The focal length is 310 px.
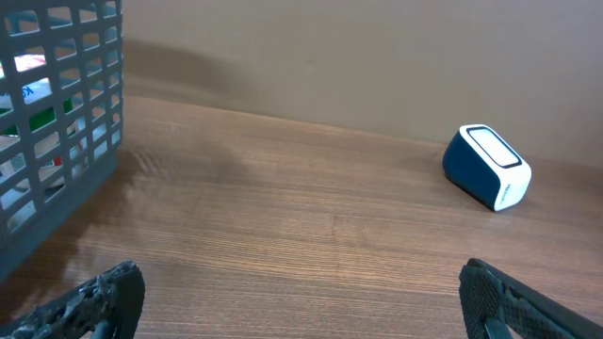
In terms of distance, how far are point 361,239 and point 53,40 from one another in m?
0.34

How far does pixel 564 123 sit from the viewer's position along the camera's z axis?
618mm

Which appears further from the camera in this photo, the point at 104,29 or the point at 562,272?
the point at 562,272

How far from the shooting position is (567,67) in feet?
1.83

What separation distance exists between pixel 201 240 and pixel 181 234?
0.071 feet

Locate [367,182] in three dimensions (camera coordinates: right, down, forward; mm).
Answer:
(99, 18, 464)

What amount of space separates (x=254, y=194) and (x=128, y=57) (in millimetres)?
388

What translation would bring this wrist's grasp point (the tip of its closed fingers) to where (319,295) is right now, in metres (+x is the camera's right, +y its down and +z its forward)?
(0.017, 0.082, 0.187)

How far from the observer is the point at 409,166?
530 millimetres

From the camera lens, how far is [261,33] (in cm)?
53.3

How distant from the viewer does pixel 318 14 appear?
1.691ft

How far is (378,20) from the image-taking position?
0.52 m

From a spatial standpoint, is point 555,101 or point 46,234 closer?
point 46,234

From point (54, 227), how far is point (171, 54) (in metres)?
0.37

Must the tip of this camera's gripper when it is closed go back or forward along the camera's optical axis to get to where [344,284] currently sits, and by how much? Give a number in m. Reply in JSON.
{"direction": "forward", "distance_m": 0.201}

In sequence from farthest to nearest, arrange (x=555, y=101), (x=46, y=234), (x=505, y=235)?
(x=555, y=101)
(x=505, y=235)
(x=46, y=234)

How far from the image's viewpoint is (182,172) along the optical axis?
40.3 cm

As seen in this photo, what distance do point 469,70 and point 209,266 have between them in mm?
556

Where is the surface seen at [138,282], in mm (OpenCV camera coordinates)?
(-49, 33, 90)

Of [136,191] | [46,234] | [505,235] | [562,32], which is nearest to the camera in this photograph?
[46,234]

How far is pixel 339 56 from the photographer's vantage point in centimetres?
55.3

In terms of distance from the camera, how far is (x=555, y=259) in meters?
0.39

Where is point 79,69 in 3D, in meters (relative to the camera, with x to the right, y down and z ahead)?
(-0.199, -0.090, 0.270)

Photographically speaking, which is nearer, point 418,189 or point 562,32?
point 418,189

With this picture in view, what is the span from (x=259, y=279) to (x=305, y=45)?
0.42 metres

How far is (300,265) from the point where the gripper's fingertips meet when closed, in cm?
22.2

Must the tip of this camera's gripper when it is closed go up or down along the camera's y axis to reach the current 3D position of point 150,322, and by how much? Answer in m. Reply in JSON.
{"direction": "down", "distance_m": 0.084}
